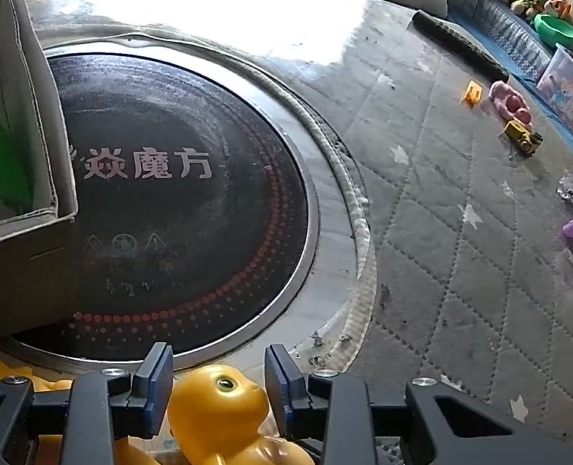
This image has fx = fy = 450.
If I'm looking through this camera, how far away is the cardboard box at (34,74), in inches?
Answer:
5.9 inches
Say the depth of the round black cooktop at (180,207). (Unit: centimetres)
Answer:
23.1 centimetres
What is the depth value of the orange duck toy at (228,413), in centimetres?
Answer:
13.3 centimetres
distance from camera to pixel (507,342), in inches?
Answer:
10.4 inches
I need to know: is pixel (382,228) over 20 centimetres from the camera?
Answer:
yes
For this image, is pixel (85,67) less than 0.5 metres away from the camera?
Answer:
yes
